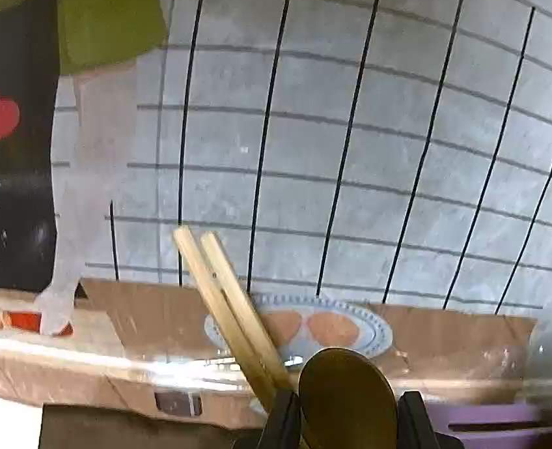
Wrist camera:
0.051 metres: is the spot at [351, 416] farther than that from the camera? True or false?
true

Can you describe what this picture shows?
A gripper near a brown rounded object and two pale wooden sticks, in front of a grey-white wall covering with a dark grid pattern and a shiny brown strip below it.

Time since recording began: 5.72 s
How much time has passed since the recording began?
5.72 s

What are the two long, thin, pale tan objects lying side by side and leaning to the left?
Two wooden sticks or handles

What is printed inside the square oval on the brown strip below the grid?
The oval is round-edged rather than square, and it has orange-brown rounded shapes inside it.

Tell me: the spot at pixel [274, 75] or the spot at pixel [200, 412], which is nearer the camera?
The spot at pixel [274, 75] is nearer the lens.

